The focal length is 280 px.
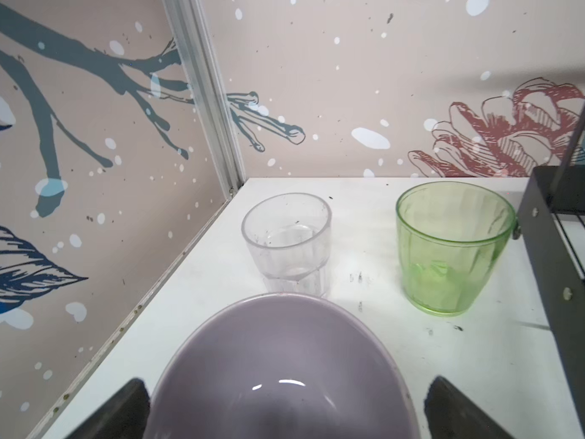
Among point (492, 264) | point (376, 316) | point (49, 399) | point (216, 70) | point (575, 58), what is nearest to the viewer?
point (492, 264)

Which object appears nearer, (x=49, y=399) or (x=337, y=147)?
(x=49, y=399)

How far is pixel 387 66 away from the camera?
1.409ft

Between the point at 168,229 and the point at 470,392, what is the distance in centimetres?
41.6

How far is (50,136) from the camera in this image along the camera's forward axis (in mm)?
290

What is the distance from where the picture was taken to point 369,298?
0.944ft

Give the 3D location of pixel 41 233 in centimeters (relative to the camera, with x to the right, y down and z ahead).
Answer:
(-25.7, 1.3, 28.3)

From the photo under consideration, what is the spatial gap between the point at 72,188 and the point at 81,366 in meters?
0.20

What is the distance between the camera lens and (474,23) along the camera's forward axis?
37.9cm

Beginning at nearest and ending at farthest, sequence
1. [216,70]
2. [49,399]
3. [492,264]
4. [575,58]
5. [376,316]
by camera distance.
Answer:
[492,264], [376,316], [49,399], [575,58], [216,70]

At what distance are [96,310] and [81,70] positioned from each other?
0.859ft

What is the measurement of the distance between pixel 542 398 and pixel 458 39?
39.2cm

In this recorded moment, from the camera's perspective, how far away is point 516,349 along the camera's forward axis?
227mm

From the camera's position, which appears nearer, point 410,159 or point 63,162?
point 63,162

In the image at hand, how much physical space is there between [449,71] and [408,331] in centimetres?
34.7

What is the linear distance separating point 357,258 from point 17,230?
1.140ft

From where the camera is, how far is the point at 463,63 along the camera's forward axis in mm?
403

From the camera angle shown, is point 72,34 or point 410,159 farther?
point 410,159

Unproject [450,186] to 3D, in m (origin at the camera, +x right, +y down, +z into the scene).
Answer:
(0.141, -0.027, 0.260)

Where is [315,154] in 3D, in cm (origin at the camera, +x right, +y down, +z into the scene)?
(4.1, -11.1, 52.8)

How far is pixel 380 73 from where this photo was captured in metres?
0.44

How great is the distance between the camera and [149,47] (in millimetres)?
403

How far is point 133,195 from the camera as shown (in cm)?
38.6
